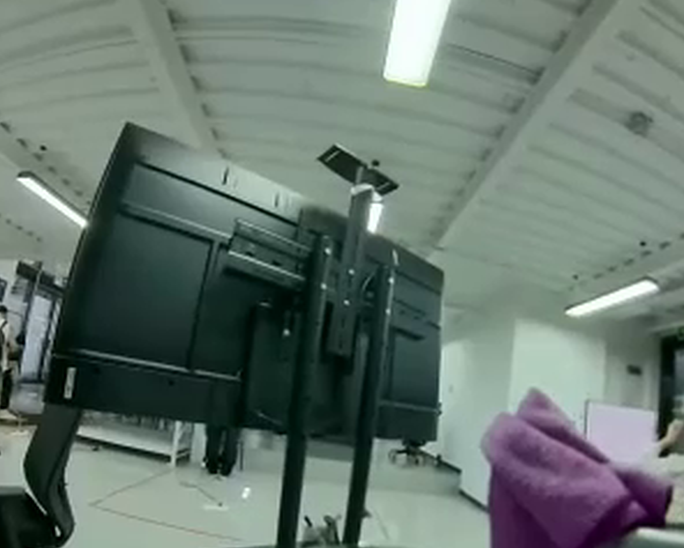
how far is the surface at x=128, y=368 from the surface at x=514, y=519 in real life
0.73 metres

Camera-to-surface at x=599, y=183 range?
2.32 metres

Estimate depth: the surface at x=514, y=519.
0.13 metres

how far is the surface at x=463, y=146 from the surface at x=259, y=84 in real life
1.37 metres

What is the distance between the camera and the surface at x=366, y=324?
0.98 metres

